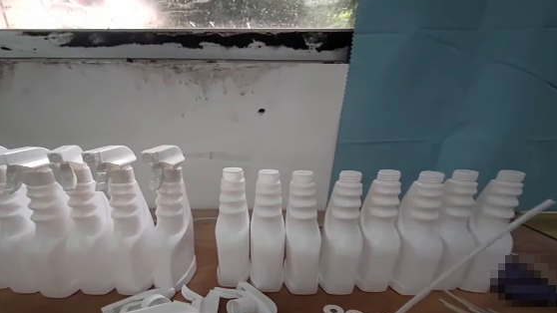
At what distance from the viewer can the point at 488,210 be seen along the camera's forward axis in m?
0.438

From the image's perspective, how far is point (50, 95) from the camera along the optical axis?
0.653 m

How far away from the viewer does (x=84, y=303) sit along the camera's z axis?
0.364 m

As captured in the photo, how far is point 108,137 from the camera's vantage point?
2.268ft

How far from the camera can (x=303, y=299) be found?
393 millimetres

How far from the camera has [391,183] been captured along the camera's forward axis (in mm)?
412

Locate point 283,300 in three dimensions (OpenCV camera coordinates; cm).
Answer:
(0.7, 25.6, 38.9)

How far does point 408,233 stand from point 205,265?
30.8cm

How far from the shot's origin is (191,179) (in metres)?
0.722

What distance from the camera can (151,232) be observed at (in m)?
0.383

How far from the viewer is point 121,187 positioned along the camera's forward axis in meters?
0.365

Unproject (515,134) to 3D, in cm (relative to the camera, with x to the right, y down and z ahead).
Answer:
(48.2, -4.9, 72.5)

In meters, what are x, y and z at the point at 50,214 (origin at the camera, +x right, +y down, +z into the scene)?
(-0.289, 0.095, 0.363)

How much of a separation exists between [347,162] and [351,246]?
356mm

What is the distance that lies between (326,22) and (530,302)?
2.305ft

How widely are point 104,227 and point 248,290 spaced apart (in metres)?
0.218

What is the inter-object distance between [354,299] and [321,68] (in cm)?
54.4

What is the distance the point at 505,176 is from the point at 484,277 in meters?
0.183
